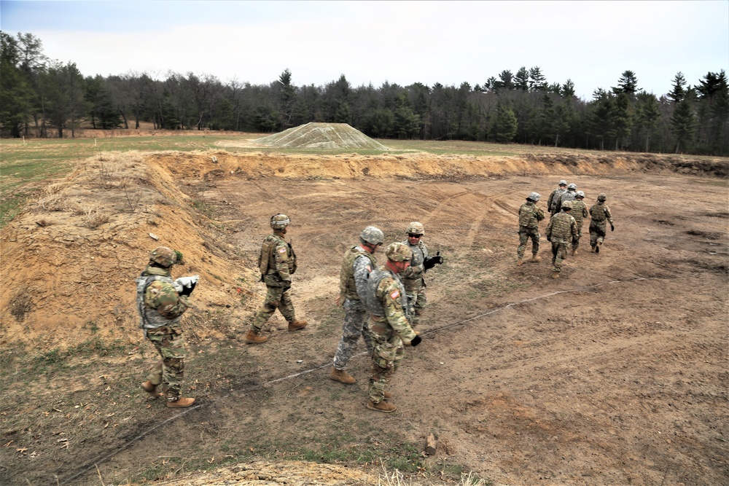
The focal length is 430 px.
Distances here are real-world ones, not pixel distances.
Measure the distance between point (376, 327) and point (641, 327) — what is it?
239 inches

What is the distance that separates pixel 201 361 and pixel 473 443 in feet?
13.9

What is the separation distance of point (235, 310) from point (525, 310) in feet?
20.0

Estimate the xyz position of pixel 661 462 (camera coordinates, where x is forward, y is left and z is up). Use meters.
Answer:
(5.00, -3.45, -2.55)

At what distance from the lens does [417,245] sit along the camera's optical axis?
25.0ft

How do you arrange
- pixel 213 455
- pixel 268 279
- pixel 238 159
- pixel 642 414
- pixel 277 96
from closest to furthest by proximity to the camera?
pixel 213 455 → pixel 642 414 → pixel 268 279 → pixel 238 159 → pixel 277 96

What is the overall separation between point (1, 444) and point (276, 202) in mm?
13589

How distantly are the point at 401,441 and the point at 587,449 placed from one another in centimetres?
223

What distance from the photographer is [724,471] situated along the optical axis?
16.0 feet

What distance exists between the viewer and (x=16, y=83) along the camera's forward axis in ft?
128

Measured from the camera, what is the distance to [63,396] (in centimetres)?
577

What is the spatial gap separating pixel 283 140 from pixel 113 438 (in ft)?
101

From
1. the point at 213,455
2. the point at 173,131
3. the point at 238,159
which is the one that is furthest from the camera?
the point at 173,131

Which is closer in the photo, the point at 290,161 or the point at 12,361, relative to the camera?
the point at 12,361

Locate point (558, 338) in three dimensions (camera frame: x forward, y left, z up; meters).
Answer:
(8.03, -3.60, -1.78)

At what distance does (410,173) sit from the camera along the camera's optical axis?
23969 mm

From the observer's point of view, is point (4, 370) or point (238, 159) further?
point (238, 159)

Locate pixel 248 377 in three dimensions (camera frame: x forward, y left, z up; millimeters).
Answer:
(6496, 1751, -2020)

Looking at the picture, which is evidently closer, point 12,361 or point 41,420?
point 41,420

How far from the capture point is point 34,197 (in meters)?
12.6

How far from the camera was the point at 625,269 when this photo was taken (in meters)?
12.1

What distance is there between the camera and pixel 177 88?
226 feet

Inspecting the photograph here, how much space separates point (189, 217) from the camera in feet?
40.3
